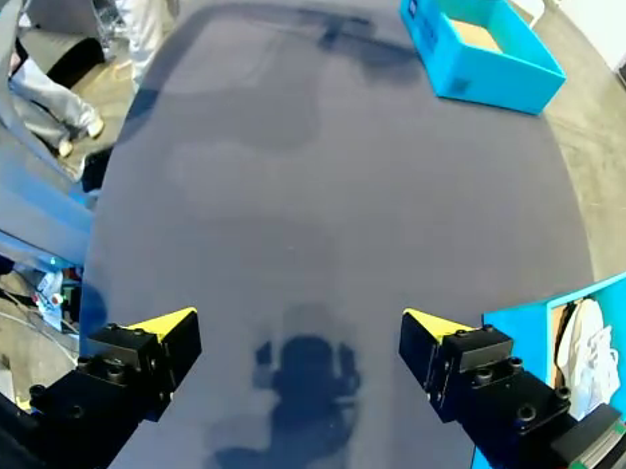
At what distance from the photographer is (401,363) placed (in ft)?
1.12

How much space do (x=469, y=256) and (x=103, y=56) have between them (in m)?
2.91

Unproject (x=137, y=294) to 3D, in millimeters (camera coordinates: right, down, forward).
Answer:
(-264, 96, 363)

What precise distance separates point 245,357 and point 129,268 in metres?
0.23

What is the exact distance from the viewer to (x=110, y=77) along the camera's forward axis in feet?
5.08

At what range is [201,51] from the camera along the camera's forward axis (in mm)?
519

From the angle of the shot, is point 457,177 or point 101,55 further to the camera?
point 101,55

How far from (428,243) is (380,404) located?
0.24 m

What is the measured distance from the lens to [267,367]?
340mm

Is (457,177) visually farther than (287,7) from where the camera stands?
No

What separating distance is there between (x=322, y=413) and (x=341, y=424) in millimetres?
31

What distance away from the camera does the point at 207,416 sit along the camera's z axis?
31.5 cm

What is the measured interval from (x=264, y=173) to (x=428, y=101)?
344 mm

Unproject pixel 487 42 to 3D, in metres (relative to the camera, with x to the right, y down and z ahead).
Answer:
(0.506, -0.527, 0.546)

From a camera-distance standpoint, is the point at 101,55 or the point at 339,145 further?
the point at 101,55

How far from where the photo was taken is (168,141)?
0.44 meters

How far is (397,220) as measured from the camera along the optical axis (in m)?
0.40

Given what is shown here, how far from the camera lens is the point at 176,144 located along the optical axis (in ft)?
1.44

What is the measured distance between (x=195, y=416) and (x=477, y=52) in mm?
724

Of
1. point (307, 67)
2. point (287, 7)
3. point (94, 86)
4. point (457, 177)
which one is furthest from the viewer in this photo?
point (94, 86)

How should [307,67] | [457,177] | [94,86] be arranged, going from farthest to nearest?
[94,86] > [307,67] > [457,177]

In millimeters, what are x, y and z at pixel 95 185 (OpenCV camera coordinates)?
(-859, -176, 865)

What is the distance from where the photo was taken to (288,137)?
44.2cm
